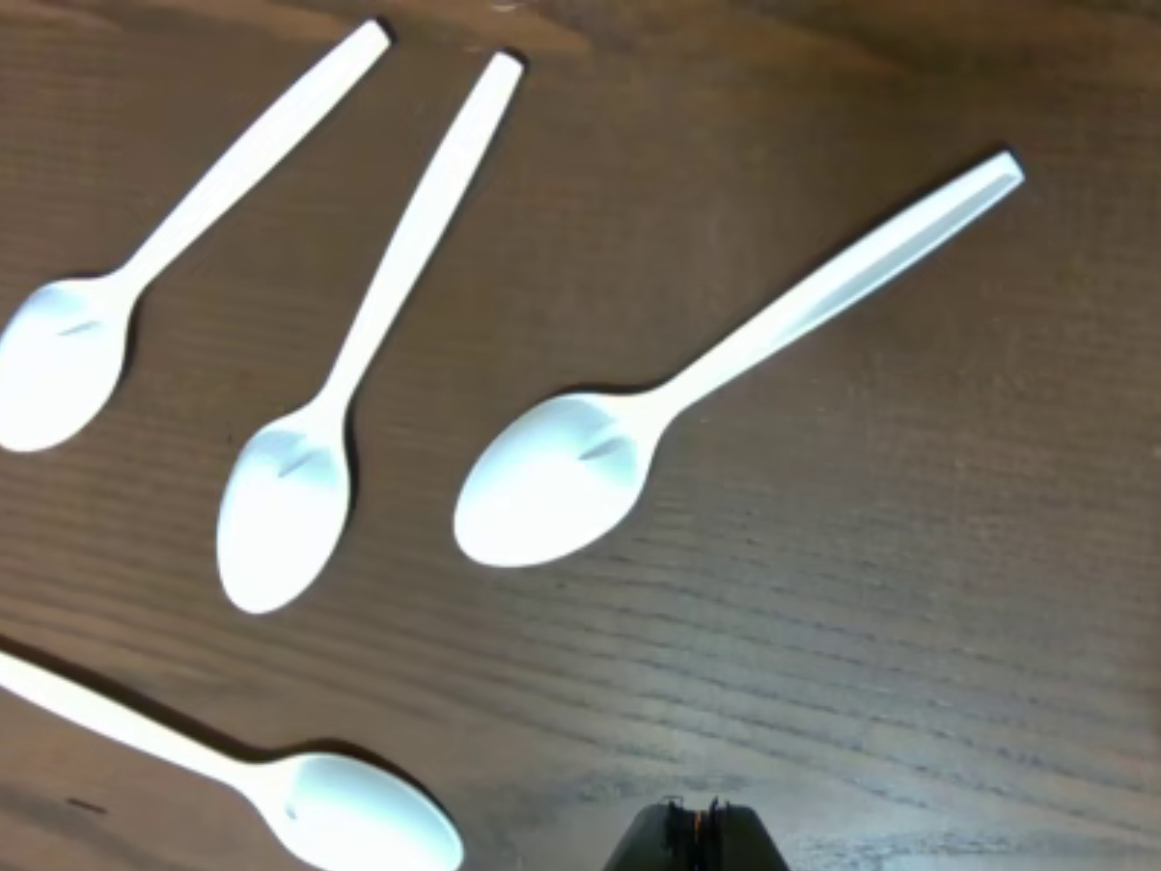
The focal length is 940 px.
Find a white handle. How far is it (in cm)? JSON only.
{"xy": [925, 227], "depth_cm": 22.4}
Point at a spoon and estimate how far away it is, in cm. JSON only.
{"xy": [557, 476], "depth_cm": 24.7}
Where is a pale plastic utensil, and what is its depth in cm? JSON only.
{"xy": [360, 823], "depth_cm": 27.2}
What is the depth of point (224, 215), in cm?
25.5
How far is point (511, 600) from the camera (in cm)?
25.7
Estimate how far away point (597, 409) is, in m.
0.243
